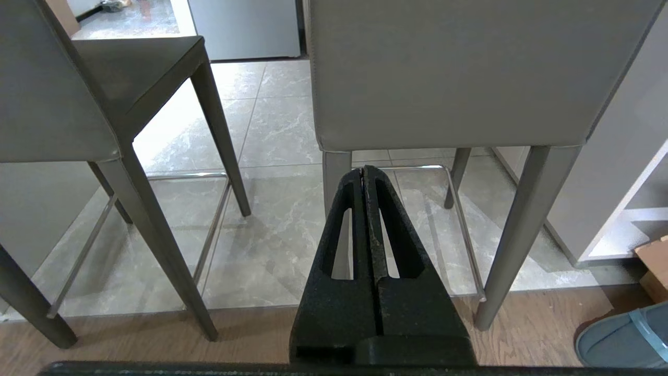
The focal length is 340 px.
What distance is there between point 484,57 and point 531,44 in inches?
1.95

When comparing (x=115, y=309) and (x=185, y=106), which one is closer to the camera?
(x=115, y=309)

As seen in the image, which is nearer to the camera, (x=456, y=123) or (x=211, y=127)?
(x=456, y=123)

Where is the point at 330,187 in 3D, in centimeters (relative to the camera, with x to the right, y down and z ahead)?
(-0.8, -0.3, 51.4)

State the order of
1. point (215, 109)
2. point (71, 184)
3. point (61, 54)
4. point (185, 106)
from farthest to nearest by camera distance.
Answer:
point (185, 106) → point (71, 184) → point (215, 109) → point (61, 54)

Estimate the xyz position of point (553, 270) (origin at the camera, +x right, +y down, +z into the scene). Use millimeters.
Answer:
(593, 221, 912)

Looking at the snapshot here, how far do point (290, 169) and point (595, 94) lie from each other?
997 mm

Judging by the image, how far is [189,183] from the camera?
1.23m

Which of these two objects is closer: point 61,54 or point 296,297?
point 61,54

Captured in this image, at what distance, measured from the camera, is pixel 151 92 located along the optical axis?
1.777ft

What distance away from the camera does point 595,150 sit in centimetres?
74.2

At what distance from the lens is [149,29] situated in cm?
268.1

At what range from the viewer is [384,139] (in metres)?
0.45

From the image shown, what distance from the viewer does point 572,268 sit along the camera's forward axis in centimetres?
91.6

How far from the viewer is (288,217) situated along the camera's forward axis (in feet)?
3.58

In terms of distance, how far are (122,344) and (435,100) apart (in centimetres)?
87.9

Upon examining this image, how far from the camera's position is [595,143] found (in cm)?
74.2

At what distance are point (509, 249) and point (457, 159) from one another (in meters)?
0.41

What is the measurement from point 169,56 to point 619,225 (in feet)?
3.71

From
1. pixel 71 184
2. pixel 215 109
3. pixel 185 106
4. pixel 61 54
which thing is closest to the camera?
pixel 61 54

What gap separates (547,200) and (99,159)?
666 millimetres

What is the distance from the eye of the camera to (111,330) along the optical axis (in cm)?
82.2

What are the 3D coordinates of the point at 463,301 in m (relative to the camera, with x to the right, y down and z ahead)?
(0.325, 0.286, 0.855)
